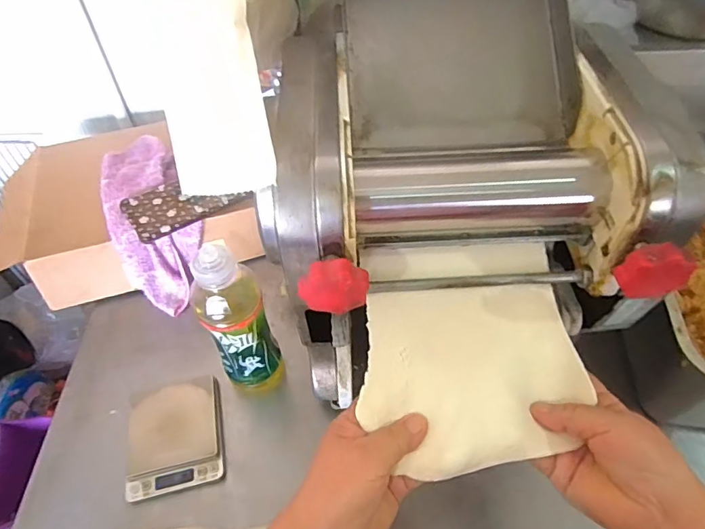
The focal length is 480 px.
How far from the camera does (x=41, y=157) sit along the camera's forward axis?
2.416 feet

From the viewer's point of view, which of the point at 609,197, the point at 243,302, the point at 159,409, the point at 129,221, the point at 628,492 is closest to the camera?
the point at 628,492

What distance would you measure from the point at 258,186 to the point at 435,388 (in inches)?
7.56

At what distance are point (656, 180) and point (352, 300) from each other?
0.205m

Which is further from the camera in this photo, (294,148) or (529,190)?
(529,190)

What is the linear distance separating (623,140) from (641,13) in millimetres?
311

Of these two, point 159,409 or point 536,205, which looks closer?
point 536,205

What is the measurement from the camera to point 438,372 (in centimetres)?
35.8

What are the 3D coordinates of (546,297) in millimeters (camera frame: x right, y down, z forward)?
(154, 26, 381)

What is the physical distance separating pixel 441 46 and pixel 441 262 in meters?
0.192

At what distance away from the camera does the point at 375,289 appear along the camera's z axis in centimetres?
38.5

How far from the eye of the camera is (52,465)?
54.7 centimetres

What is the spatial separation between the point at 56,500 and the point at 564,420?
1.737 ft

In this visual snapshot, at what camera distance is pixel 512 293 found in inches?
15.14

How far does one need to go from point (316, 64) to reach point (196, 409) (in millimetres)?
408

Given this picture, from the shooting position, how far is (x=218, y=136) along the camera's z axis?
0.317 m

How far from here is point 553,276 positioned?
38.4cm

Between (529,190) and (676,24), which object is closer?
(529,190)

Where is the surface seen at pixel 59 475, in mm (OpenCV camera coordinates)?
(-330, 237, 541)

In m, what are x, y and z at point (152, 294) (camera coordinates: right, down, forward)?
(-0.278, 0.041, 0.668)

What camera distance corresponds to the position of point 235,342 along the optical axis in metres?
0.509

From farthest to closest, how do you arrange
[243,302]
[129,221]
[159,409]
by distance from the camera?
[129,221]
[159,409]
[243,302]

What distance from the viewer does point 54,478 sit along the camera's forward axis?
539 mm
